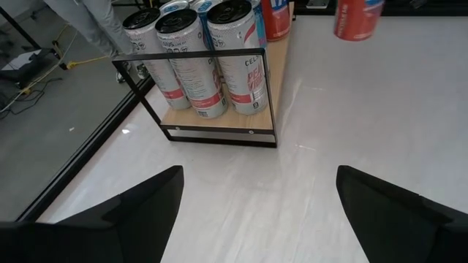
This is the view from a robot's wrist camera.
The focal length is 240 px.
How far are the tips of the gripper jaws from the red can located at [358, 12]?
around 359 mm
